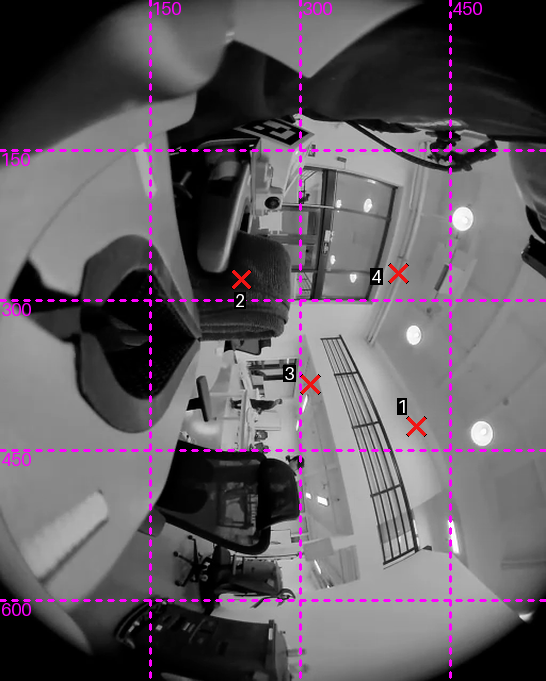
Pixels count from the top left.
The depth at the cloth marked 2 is 0.4 ft.
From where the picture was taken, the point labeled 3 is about 16.4 ft away.
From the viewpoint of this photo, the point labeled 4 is 12.1 ft away.
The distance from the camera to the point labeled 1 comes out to 10.0 ft.
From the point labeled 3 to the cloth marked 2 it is 17.1 ft.
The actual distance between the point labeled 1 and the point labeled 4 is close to 13.4 ft.
